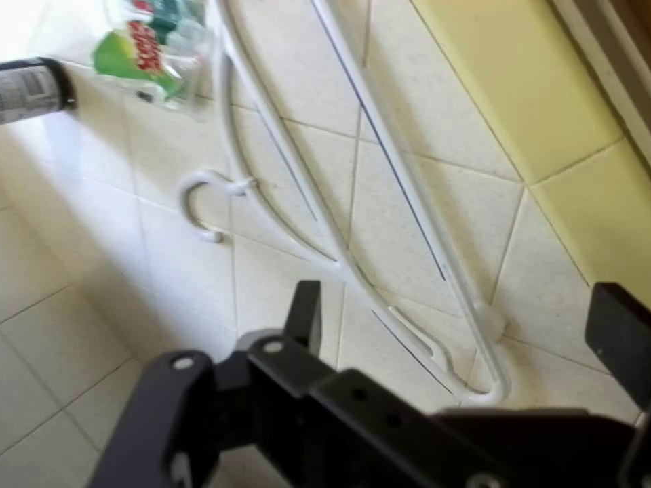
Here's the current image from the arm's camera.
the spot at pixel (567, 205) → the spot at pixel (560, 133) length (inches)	1.6
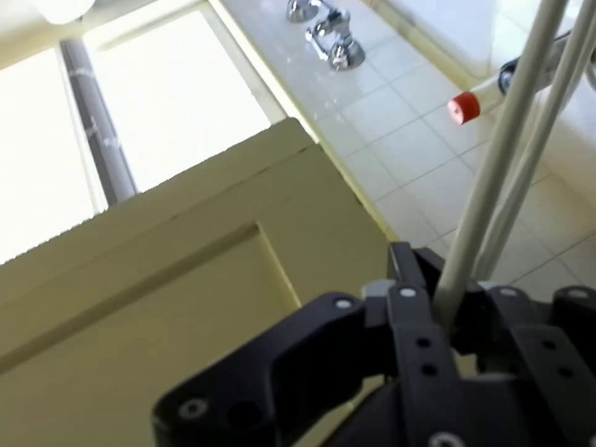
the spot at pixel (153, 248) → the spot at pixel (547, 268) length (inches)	19.7
